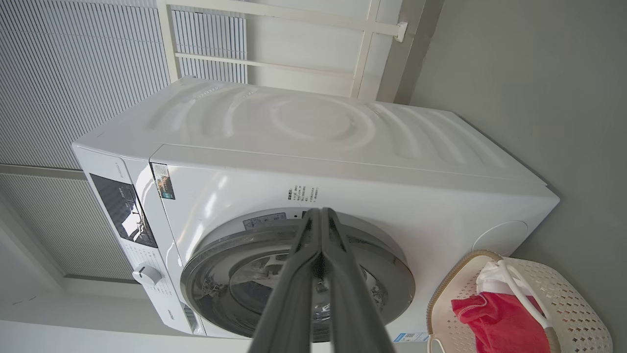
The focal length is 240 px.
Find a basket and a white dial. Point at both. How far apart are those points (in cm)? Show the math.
Basket: at (575, 330), depth: about 30.2 cm
White dial: at (147, 275), depth: about 52.4 cm
Offset in the image plane: about 72.5 cm
Depth offset = 52.4 - 30.2 = 22.2 cm
Straight-line distance = sqrt(offset in the image plane^2 + depth offset^2) = sqrt(72.5^2 + 22.2^2) = 75.8 cm
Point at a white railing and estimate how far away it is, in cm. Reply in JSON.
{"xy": [366, 25], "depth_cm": 102.2}
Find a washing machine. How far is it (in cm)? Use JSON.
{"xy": [225, 156], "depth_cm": 39.3}
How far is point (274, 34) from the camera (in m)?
1.103
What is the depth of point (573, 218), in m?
0.399
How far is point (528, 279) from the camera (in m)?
0.363
